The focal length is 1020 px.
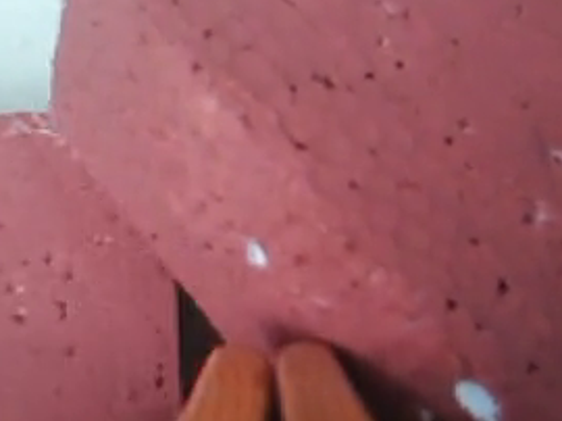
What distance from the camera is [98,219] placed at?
0.510ft

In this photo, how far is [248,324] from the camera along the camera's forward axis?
13.1 cm

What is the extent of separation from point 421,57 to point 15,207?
6.9 cm

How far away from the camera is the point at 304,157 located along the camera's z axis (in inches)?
4.42

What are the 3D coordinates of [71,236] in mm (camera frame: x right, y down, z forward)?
(-32, 4, 154)

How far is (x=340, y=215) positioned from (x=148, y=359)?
0.169 ft

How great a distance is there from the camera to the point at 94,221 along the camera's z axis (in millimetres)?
155

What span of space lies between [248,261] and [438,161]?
2.7 centimetres

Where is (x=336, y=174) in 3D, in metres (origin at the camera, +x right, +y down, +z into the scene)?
(0.006, -0.004, 0.112)

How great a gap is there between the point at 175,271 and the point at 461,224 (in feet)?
0.154

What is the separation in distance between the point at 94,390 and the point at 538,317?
0.068 metres

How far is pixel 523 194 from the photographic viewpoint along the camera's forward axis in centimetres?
11.2

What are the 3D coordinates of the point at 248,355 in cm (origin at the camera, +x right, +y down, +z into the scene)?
(-0.4, 1.6, 11.2)

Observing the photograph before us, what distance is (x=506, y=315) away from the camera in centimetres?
10.7

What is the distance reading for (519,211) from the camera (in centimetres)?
11.1

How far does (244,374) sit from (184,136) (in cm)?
3.2

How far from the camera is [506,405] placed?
0.103 meters

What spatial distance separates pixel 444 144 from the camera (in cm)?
11.4
